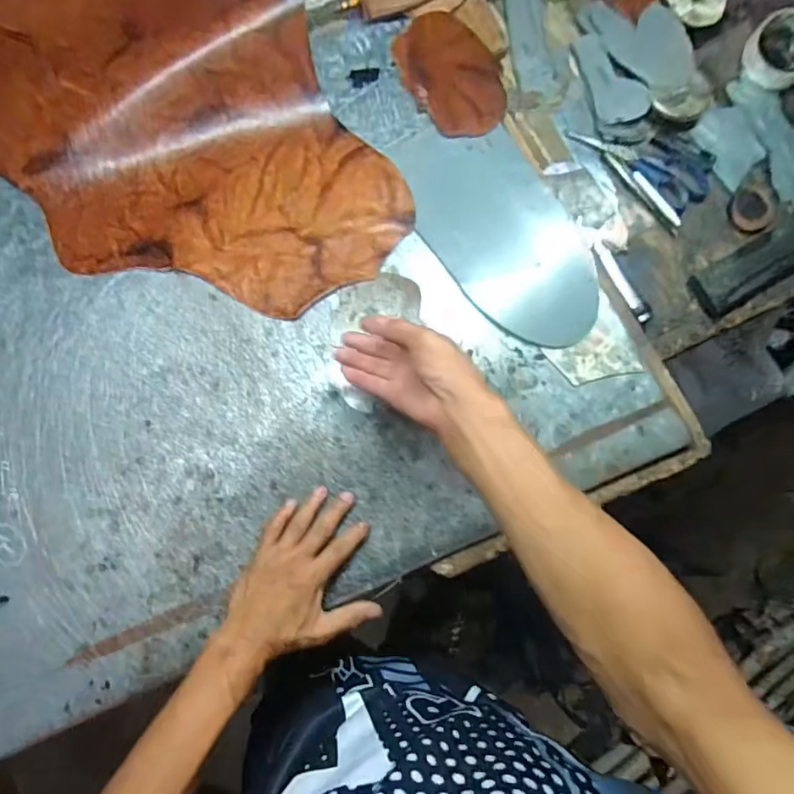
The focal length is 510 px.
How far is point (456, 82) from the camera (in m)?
0.594
